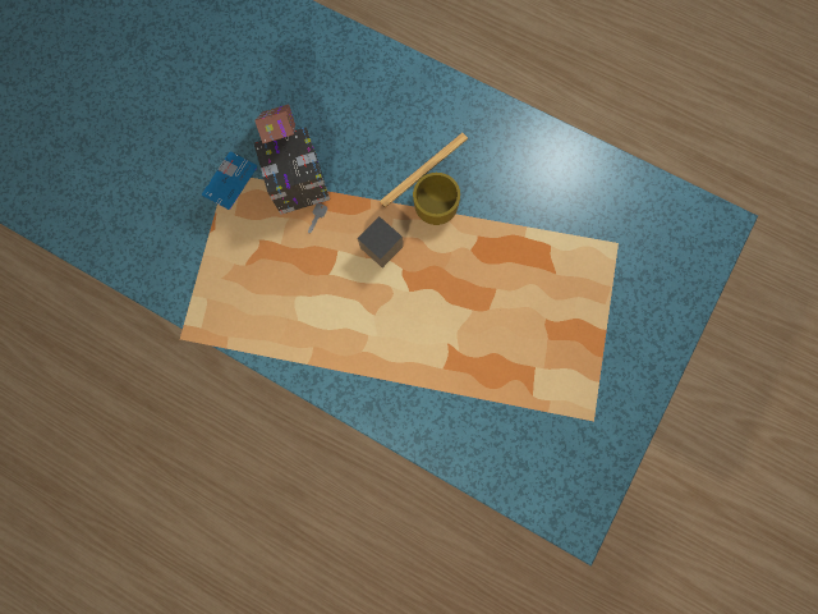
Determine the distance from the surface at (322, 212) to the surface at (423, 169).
around 173 millimeters
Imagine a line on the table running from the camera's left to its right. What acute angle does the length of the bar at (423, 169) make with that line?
around 41°
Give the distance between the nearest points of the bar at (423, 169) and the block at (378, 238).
around 32 millimeters
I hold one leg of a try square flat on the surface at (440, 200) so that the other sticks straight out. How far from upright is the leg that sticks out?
around 0°
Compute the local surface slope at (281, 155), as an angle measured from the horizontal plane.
around 0°
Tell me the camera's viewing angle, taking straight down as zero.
around 13°
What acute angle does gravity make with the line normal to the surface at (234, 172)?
around 0°
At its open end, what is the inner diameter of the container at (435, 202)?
around 63 millimeters
